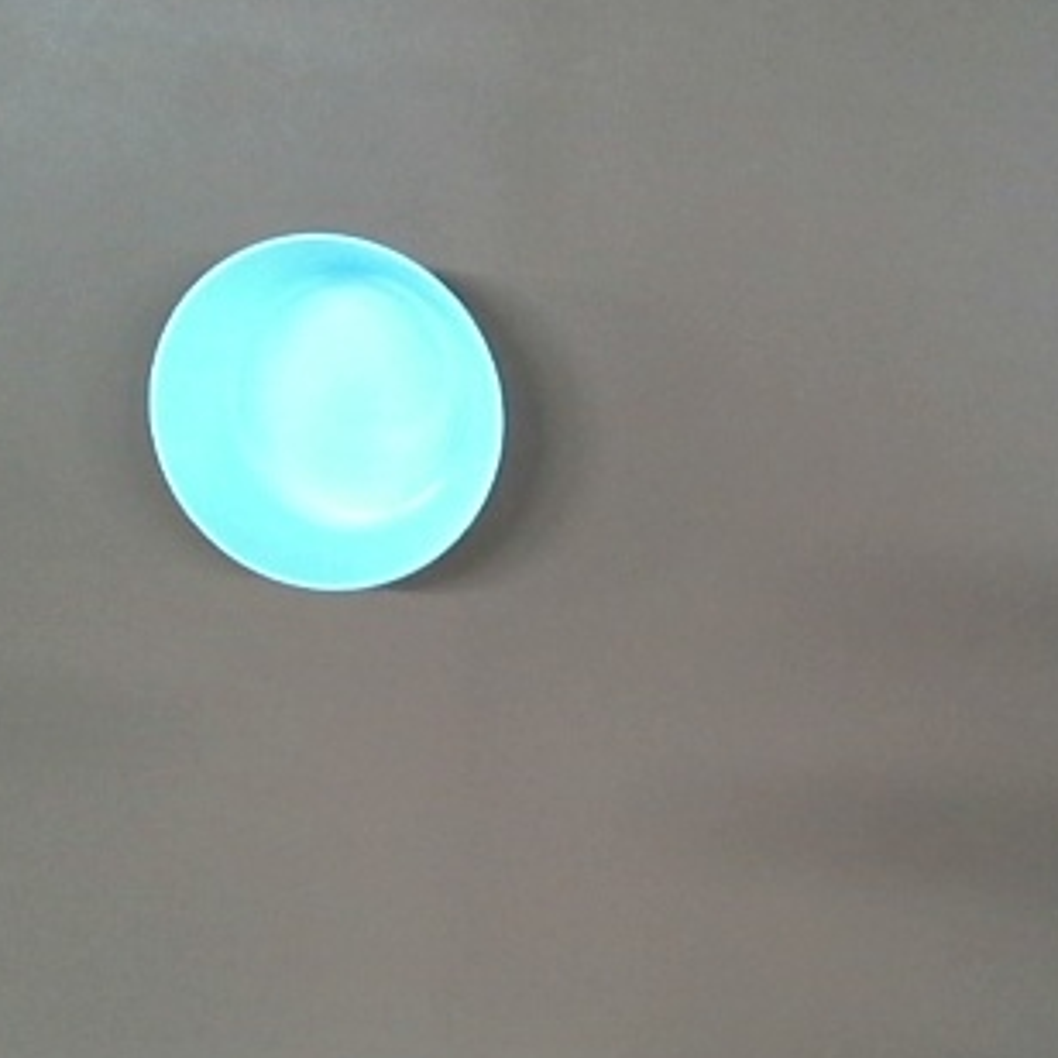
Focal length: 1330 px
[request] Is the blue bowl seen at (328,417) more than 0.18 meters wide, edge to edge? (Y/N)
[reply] N
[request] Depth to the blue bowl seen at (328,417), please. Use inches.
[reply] 19.1
